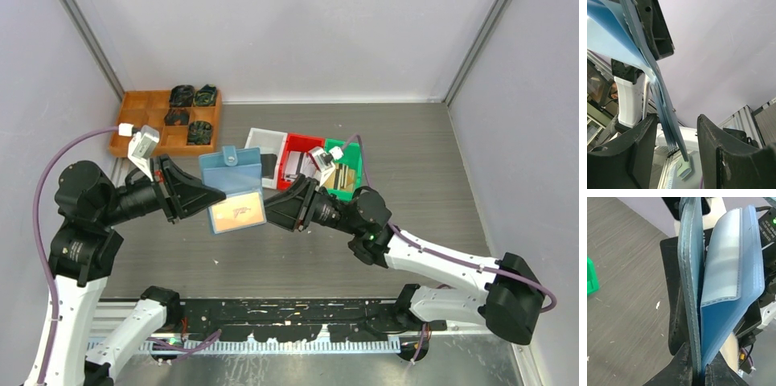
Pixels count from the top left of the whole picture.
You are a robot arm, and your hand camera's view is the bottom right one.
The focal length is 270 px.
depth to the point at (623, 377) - 21.8 in
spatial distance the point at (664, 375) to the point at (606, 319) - 21.9 in
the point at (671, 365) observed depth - 4.0 in
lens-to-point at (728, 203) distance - 32.0 in
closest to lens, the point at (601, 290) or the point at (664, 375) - The point at (664, 375)
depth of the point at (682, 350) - 4.8 in
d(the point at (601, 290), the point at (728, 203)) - 17.4 in
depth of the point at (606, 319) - 24.6 in
